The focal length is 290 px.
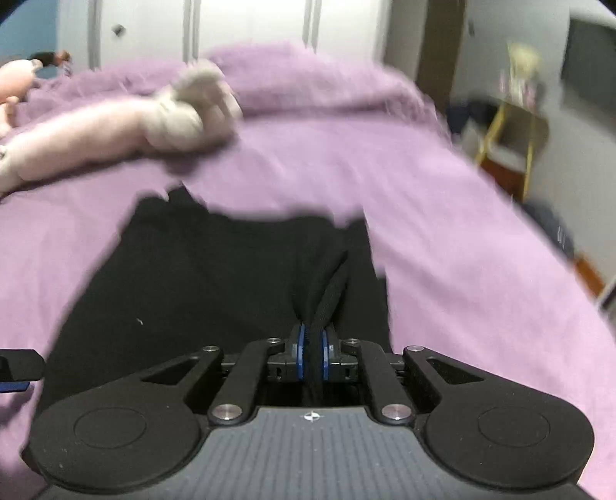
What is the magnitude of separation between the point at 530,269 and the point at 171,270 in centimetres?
36.3

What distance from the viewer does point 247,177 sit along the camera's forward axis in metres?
0.379

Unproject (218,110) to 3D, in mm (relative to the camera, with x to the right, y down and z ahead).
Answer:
(-147, -235, 390)

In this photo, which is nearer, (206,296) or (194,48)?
(206,296)

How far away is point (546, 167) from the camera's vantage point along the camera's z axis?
4.363 ft

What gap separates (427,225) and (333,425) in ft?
0.963

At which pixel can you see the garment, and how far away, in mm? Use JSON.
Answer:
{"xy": [200, 277], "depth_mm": 195}

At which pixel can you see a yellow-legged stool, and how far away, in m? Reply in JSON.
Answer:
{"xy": [512, 134], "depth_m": 1.546}

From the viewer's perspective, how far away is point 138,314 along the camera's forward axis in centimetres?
16.2

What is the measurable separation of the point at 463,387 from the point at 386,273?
18.5 cm

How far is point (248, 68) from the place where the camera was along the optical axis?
2.055 feet

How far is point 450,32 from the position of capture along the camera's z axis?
6.639ft

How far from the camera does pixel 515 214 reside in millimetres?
369

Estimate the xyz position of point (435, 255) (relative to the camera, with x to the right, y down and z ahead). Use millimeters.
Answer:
(123, -5, 267)

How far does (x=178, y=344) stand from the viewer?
154mm

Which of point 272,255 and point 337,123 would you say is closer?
point 272,255

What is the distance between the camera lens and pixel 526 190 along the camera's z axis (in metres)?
1.515

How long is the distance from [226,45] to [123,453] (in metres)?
2.055

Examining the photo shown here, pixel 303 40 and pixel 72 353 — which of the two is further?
pixel 303 40
